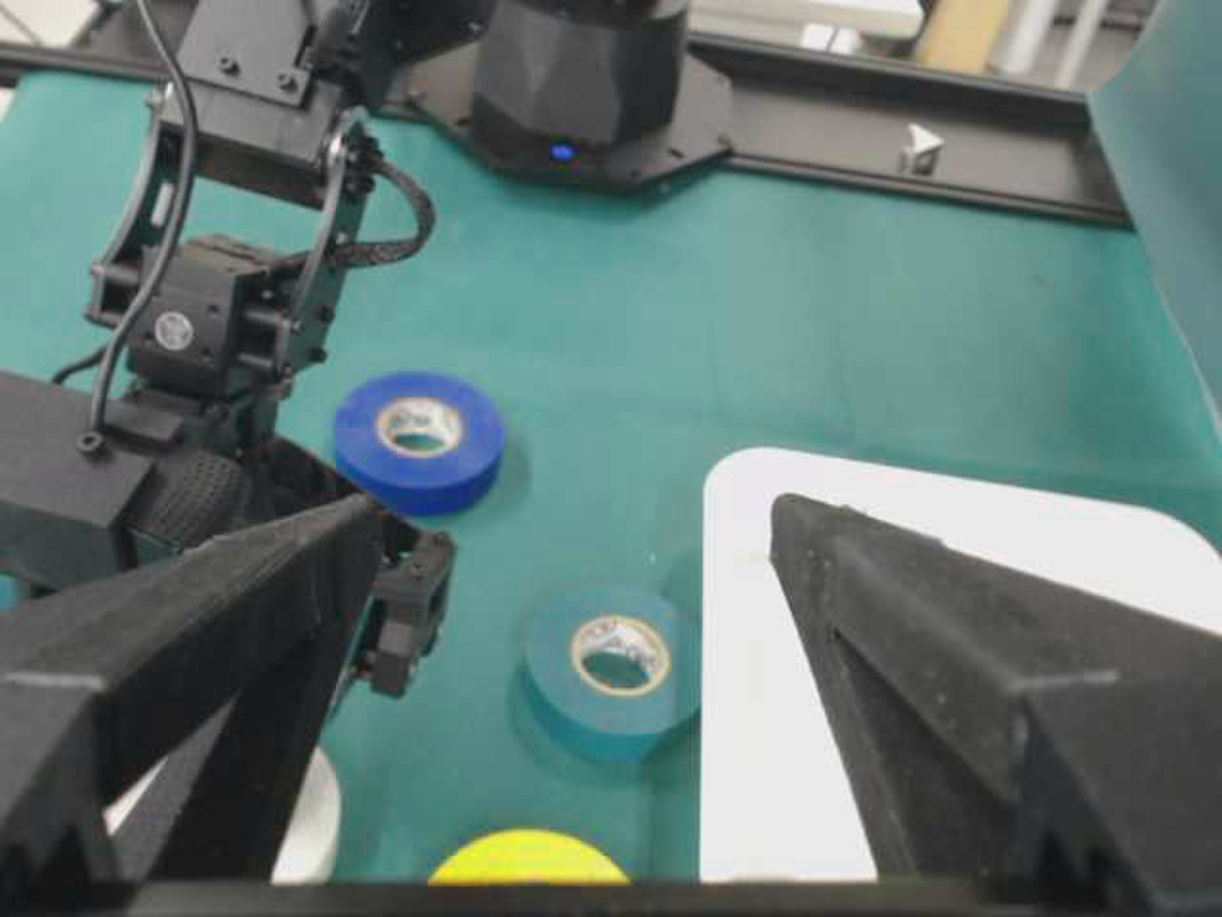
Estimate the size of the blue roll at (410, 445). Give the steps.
True size ≈ 6.8 cm
Endpoints: (337, 445), (503, 445)
Size in pixels = 503 − 337 = 166 px
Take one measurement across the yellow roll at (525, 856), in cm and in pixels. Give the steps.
True size ≈ 4.9 cm
Endpoints: (451, 856), (606, 856)
Size in pixels = 606 − 451 = 155 px
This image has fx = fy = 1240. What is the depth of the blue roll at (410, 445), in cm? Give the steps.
Distance = focal length × true size ÷ size in pixels = 1240 × 6.8 ÷ 166 = 50.8 cm
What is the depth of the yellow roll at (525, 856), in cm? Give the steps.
Distance = focal length × true size ÷ size in pixels = 1240 × 4.9 ÷ 155 = 39.2 cm
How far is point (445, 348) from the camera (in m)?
0.584
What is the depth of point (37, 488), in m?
0.291
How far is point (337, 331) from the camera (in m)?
0.580
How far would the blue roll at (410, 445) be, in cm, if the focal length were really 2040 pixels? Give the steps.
Distance = focal length × true size ÷ size in pixels = 2040 × 6.8 ÷ 166 = 83.6 cm
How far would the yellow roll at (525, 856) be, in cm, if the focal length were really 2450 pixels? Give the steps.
Distance = focal length × true size ÷ size in pixels = 2450 × 4.9 ÷ 155 = 77.5 cm
